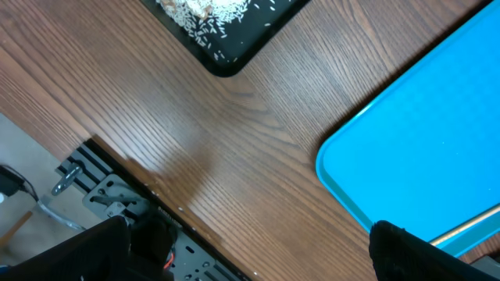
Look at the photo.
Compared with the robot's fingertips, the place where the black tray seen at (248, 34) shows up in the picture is higher.
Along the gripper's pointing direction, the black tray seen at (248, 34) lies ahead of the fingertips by 10.1 in.
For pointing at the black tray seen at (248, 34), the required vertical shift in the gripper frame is up.
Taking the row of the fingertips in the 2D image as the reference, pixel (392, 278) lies below it.
